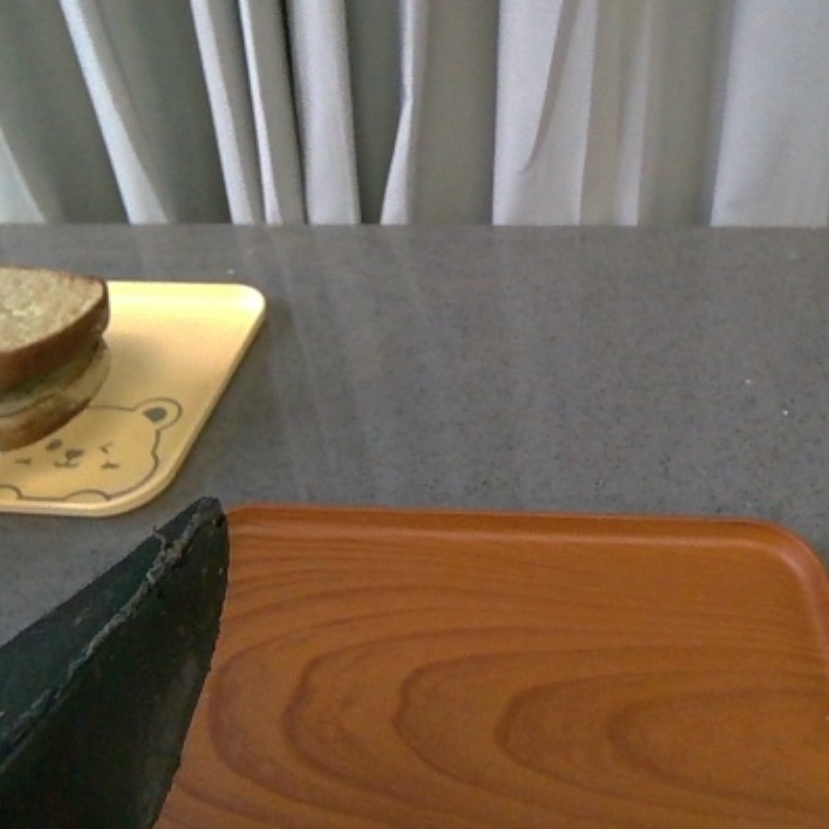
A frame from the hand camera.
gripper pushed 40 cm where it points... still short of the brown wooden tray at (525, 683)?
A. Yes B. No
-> B
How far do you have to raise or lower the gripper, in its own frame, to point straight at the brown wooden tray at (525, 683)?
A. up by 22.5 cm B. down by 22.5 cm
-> B
